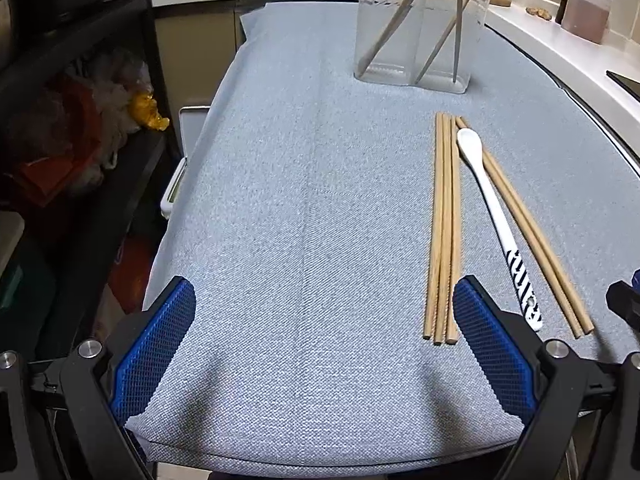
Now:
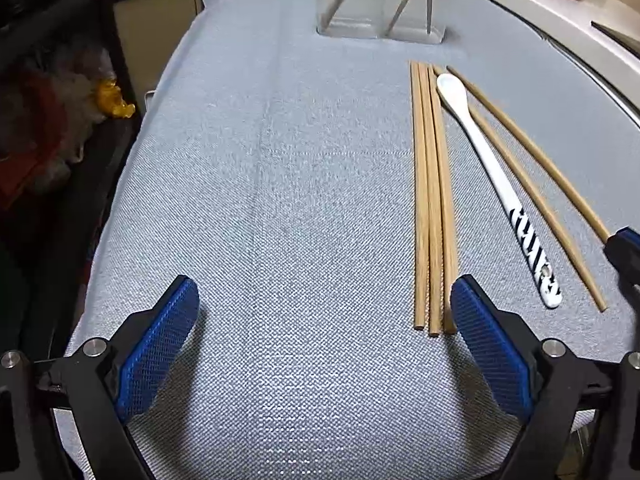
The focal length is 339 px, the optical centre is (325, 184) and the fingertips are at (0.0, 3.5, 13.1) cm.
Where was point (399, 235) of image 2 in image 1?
[416, 266]
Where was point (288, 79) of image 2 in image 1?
[328, 122]
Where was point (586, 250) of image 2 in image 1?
[570, 287]
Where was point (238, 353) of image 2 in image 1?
[290, 347]
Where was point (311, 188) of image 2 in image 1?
[349, 224]
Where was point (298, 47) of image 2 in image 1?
[337, 90]
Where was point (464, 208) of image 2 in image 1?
[469, 248]
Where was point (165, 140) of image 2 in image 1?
[225, 171]
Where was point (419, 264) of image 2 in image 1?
[430, 288]
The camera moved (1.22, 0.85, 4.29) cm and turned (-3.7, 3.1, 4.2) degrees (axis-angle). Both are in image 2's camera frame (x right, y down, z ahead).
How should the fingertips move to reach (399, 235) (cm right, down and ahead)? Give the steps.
Same point in image 1: (416, 266)
Lens distortion: small
Corrected for the turn = (416, 266) rotated by (3.7, -3.1, -4.2) degrees = (400, 236)
Disparity in x = 400 − 399 = 1 px, too small to triangulate
Estimated depth ≈ 15.5 cm
Right of the camera = (x − centre x) × depth ÷ focal length = (399 − 325) × 15.5 ÷ 339 = 3.4 cm
Down from the camera = (y − centre y) × depth ÷ focal length = (235 − 184) × 15.5 ÷ 339 = 2.3 cm
Offset = (right, down, depth) − fingertips = (3.4, 2.3, 15.5) − (0.0, 3.5, 13.1) = (3.4, -1.2, 2.4) cm
Between the fingers? no
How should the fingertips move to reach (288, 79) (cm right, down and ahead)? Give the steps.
Same point in image 1: (328, 122)
Lens distortion: too large to triangulate
Estimated depth ≈ 25.9 cm
Right of the camera ≈ -3.0 cm
Down from the camera ≈ -8.3 cm
Offset = (right, down, depth) − fingertips = (-3.0, -8.3, 25.9) − (0.0, 3.5, 13.1) = (-3.0, -11.8, 12.8) cm
Between the fingers? no
